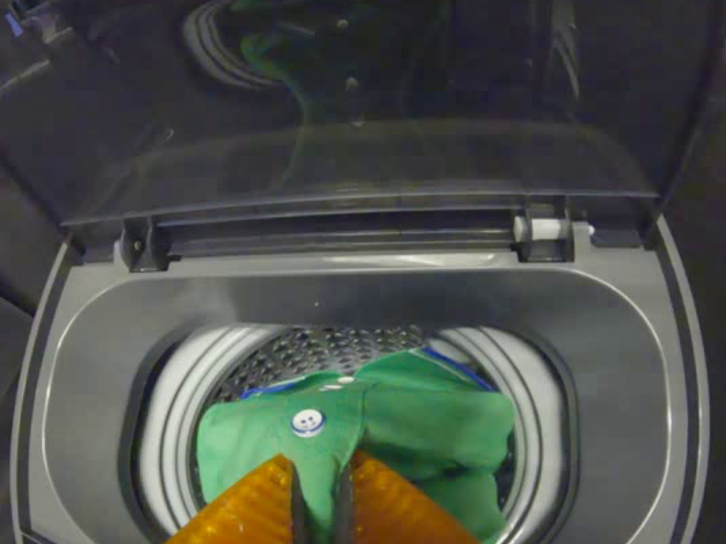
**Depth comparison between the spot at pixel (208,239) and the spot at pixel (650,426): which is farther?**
the spot at pixel (208,239)

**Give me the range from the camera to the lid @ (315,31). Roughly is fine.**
6 inches

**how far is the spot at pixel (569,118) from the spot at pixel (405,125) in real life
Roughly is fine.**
3 inches

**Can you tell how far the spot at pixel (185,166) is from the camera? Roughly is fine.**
8 inches

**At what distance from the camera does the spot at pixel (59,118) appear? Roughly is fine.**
6 inches

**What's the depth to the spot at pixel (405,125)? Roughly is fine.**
7 inches

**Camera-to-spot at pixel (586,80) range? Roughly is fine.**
6 inches

